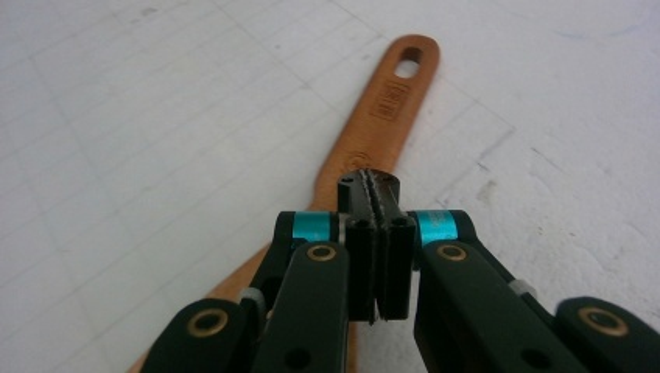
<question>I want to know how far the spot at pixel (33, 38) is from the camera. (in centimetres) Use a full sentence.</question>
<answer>Measured from the camera, the spot at pixel (33, 38) is 18.5 cm away.</answer>
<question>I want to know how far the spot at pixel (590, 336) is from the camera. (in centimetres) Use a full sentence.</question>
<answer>Measured from the camera, the spot at pixel (590, 336) is 4.7 cm away.</answer>
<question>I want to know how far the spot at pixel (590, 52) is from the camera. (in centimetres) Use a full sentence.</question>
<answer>Measured from the camera, the spot at pixel (590, 52) is 15.2 cm away.</answer>
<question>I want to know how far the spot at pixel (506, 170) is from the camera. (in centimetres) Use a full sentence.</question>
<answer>Measured from the camera, the spot at pixel (506, 170) is 12.8 cm away.</answer>
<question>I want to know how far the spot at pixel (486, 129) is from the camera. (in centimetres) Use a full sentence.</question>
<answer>Measured from the camera, the spot at pixel (486, 129) is 13.7 cm away.</answer>
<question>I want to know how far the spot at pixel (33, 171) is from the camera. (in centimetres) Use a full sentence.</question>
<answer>Measured from the camera, the spot at pixel (33, 171) is 14.3 cm away.</answer>
